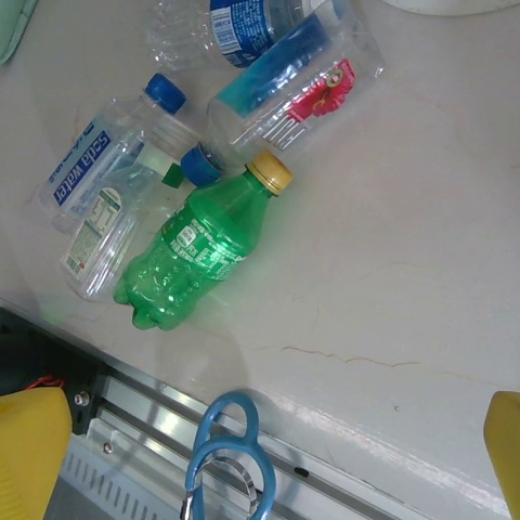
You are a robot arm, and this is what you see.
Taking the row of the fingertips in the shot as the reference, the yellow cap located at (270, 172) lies above it.
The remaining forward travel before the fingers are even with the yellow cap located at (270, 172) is 8 in.
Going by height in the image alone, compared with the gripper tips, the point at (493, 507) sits lower.
